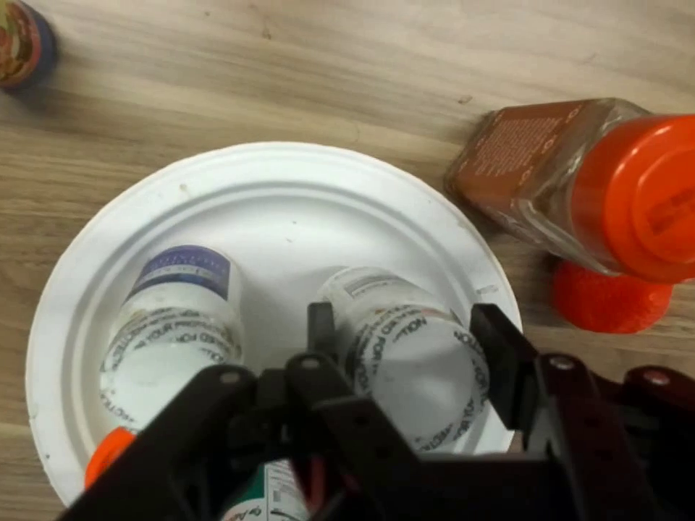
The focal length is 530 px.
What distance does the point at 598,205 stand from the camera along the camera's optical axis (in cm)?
14.1

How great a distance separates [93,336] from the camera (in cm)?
22.6

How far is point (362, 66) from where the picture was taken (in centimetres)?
22.4

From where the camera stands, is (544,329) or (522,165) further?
(544,329)

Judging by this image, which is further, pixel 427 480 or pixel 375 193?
pixel 375 193

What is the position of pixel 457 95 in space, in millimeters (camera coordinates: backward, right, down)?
(-233, 47, -71)

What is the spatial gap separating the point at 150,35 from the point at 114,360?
13.3cm

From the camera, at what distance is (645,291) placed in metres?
0.215

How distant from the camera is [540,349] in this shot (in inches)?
10.60

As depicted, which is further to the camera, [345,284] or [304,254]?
[304,254]

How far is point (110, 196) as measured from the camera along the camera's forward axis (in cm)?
22.0

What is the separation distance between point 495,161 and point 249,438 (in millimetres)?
137

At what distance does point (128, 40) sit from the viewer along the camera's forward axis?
0.679ft

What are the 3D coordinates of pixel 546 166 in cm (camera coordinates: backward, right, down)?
(-16.6, 6.0, -2.9)

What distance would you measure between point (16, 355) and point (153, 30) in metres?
0.154

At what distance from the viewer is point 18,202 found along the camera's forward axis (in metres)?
0.214

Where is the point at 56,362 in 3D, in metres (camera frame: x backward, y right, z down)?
(-0.217, -0.124, 0.044)

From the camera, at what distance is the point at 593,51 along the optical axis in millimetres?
238

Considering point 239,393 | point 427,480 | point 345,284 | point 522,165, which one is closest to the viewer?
point 427,480

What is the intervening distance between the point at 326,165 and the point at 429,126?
0.172ft

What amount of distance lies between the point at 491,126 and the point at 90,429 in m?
0.219

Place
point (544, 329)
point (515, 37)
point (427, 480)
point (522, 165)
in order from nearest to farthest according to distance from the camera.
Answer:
1. point (427, 480)
2. point (522, 165)
3. point (515, 37)
4. point (544, 329)
